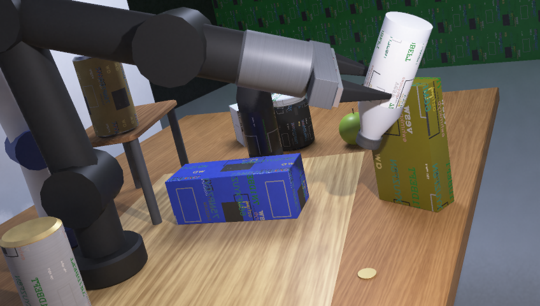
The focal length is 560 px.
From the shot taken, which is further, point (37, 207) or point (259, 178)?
point (37, 207)

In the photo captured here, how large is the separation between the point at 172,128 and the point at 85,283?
1.183 feet

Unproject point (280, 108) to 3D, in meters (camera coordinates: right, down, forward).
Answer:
(0.019, -0.082, 1.045)

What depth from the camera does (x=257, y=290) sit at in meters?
0.632

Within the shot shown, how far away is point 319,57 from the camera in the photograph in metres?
0.636

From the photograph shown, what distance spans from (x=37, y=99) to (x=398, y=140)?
44.2cm

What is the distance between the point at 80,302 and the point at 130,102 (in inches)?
12.36

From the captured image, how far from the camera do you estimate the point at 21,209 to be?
3.883 feet

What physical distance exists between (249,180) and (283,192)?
0.050 m

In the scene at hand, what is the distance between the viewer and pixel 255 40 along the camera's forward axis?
605mm

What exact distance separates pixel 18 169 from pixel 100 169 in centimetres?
57.4

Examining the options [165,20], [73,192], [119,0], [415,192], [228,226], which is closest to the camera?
[165,20]

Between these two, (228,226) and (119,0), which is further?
(119,0)

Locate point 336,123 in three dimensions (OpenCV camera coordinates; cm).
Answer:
(14.0, -6.2, 118.6)

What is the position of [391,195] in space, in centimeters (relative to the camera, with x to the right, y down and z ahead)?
(16.6, 5.8, 76.9)

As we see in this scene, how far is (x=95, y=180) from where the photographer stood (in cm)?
67.5

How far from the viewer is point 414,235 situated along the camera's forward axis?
67.6 cm

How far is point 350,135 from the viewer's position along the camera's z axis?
39.51 inches

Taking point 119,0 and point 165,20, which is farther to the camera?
point 119,0

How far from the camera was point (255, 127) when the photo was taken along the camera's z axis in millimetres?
944

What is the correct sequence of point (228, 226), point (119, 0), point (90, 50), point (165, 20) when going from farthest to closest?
point (119, 0) → point (228, 226) → point (90, 50) → point (165, 20)

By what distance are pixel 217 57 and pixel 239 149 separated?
560 millimetres

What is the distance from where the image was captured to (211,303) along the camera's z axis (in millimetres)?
627
